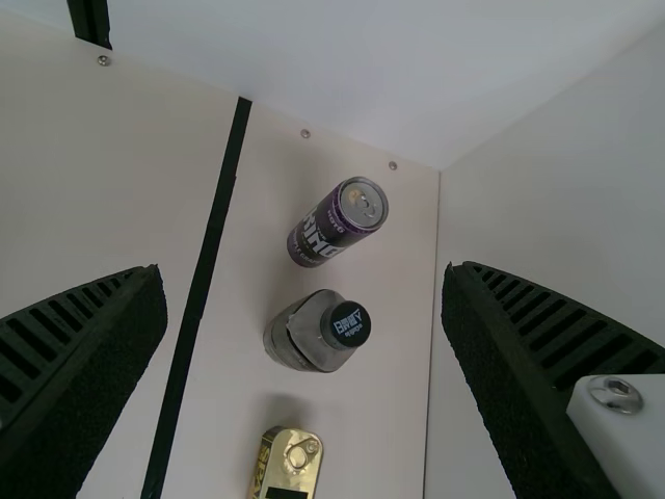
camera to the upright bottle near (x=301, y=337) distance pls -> approx. 14.0 in
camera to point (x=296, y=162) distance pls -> approx. 21.5 in
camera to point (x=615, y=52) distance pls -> approx. 15.9 in
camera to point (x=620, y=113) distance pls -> approx. 15.1 in
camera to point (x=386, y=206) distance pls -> approx. 15.6 in
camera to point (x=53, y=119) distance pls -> approx. 17.3 in
